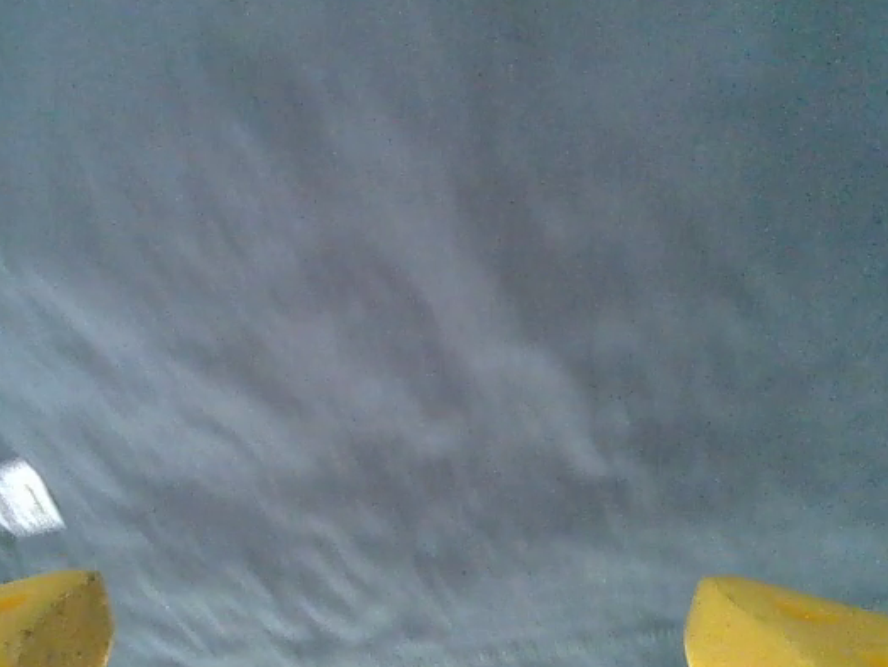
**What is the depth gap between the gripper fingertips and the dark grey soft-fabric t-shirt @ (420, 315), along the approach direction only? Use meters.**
Around 0.113m

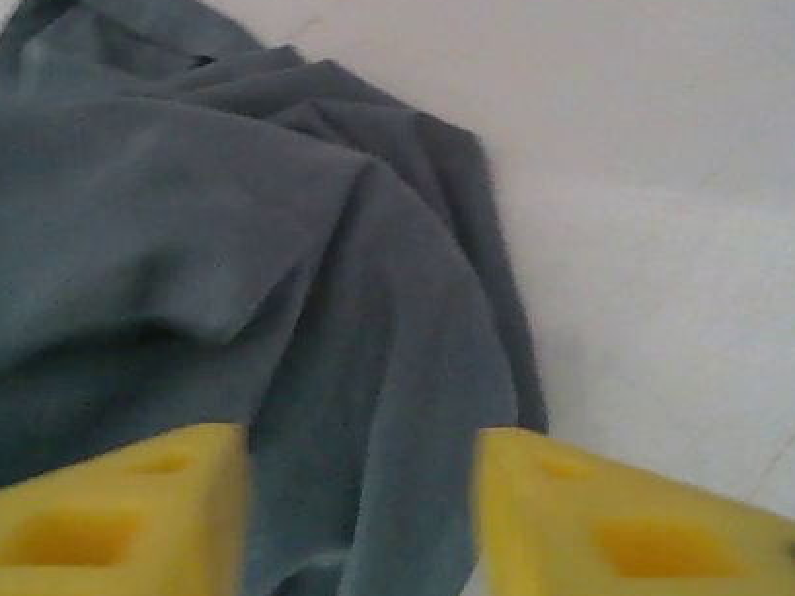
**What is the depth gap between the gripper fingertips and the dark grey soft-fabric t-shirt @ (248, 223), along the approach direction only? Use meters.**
Around 0.112m

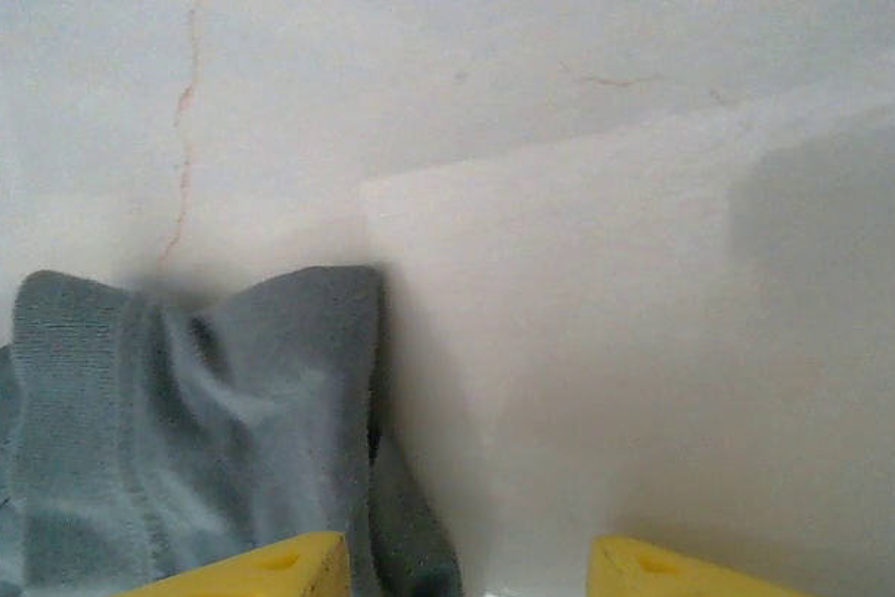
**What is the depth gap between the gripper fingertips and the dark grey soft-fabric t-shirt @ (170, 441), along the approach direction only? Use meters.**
Around 0.032m

